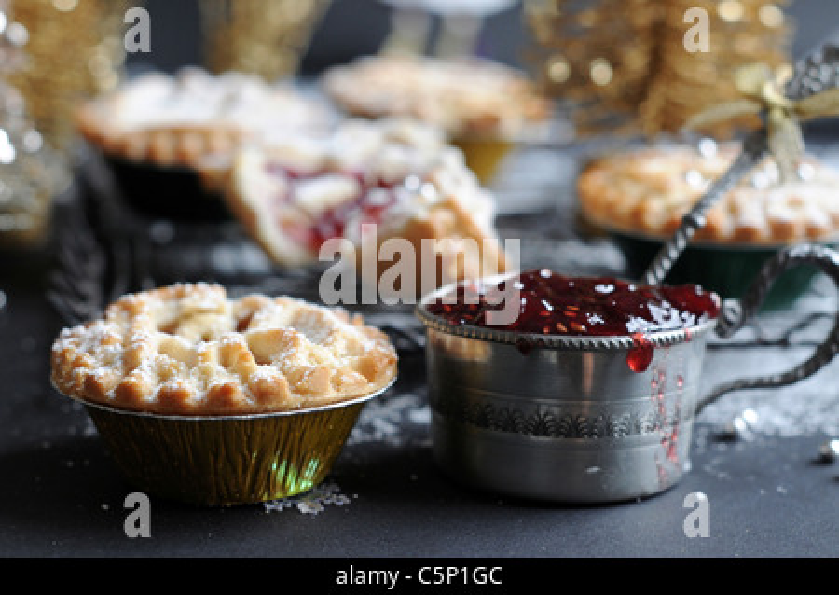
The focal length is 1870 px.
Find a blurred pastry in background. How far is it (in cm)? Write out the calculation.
Pixel: (368, 193)
Edge pixels: (230, 178), (491, 211)
Span in the image = sqrt((491 - 230)^2 + (211 - 178)^2) = 263 px
True span: about 7.6 cm
Distance from the camera = focal length * true span / span in the image = 1870 * 7.6 / 263 = 54.0 cm
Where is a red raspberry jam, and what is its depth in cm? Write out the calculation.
Pixel: (582, 306)
Edge pixels: (426, 306), (716, 314)
Span in the image = sqrt((716 - 426)^2 + (314 - 306)^2) = 290 px
True span: about 6.2 cm
Distance from the camera = focal length * true span / span in the image = 1870 * 6.2 / 290 = 40.0 cm
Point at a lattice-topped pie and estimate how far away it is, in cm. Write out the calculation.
Pixel: (220, 355)
Edge pixels: (53, 355), (396, 355)
Span in the image = 396 - 53 = 343 px
True span: about 7.3 cm
Distance from the camera = focal length * true span / span in the image = 1870 * 7.3 / 343 = 39.8 cm
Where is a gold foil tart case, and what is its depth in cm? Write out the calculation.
Pixel: (226, 450)
Edge pixels: (110, 454), (342, 446)
Span in the image = sqrt((342 - 110)^2 + (454 - 446)^2) = 232 px
True span: about 4.9 cm
Distance from the camera = focal length * true span / span in the image = 1870 * 4.9 / 232 = 39.5 cm
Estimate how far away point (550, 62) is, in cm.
61.2
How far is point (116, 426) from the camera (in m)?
0.39
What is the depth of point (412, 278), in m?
0.49
